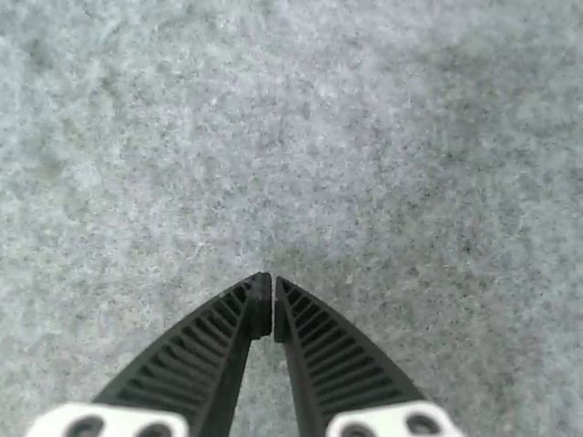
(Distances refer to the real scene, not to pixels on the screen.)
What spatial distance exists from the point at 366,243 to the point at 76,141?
107 millimetres

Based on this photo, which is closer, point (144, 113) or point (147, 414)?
point (147, 414)

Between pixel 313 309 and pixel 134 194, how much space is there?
0.249 ft

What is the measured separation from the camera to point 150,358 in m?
0.088

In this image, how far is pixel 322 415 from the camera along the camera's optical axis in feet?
0.247

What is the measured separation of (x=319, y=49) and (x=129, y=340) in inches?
4.73

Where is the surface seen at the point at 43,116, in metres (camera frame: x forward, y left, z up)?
(0.145, 0.091, 0.036)

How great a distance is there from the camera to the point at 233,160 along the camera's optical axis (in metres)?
0.144

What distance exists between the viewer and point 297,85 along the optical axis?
0.147m

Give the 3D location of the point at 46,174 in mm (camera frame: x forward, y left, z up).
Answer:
(143, 88, 16)

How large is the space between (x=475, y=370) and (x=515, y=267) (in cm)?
3.7

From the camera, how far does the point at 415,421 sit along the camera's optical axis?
72mm

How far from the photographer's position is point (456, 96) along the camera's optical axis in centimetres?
14.6

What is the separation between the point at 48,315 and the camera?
138 mm

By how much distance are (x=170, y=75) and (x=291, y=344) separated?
10.4 centimetres

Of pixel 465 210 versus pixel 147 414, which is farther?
pixel 465 210

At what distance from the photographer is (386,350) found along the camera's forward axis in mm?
137

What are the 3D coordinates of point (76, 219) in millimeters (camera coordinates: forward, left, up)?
(142, 77, 0)

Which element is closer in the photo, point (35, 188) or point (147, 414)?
point (147, 414)

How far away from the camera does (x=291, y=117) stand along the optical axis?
5.72 inches

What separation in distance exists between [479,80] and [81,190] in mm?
145
